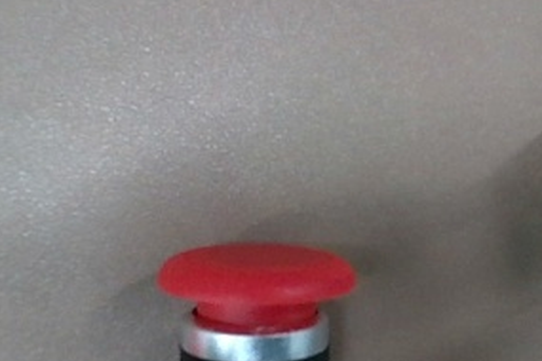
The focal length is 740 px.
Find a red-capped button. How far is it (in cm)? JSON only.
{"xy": [250, 287], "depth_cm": 13.9}
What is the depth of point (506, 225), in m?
0.17
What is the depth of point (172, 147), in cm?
16.6
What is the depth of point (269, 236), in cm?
16.7
